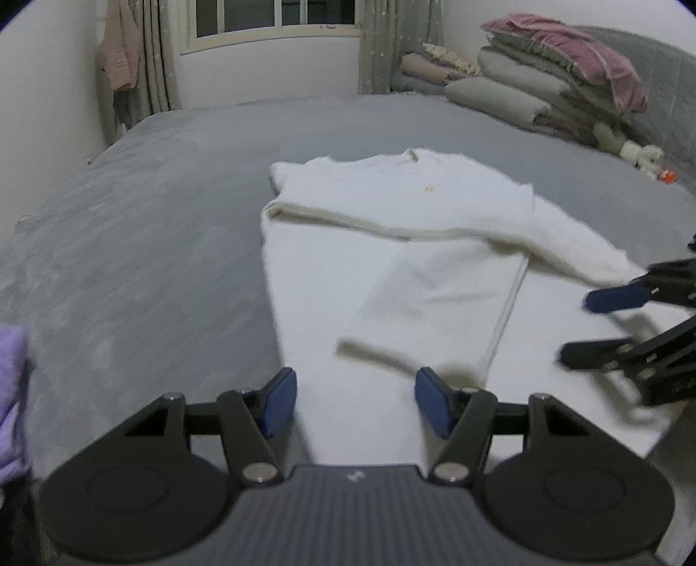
> Compared with pixel (465, 32), is pixel (610, 358) closer to the camera?
yes
> farther from camera: pixel (419, 36) than pixel (172, 294)?
yes
> Distance of pixel (372, 44) from the lens in metres? No need to be exact.
approx. 1.9 m
